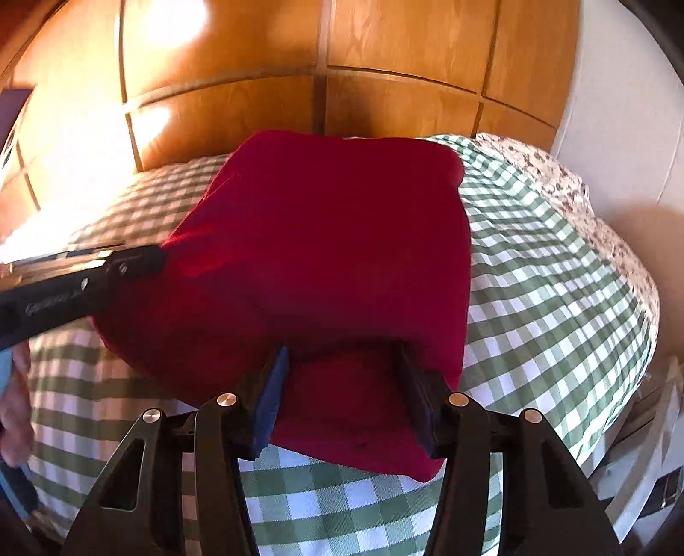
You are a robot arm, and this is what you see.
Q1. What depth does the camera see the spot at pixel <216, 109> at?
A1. approximately 38.8 cm

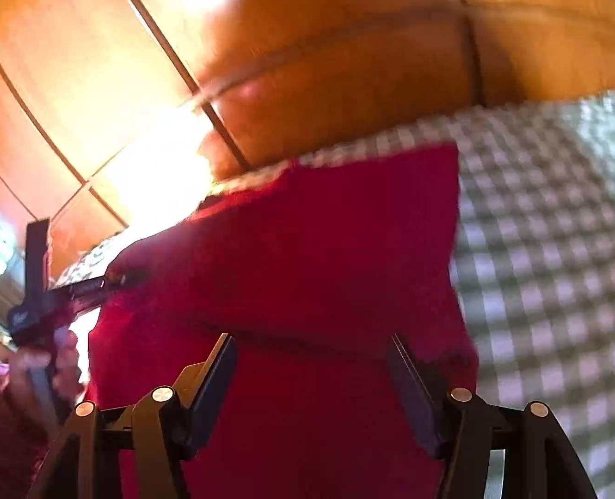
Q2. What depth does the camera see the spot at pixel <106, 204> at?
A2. approximately 54.0 cm

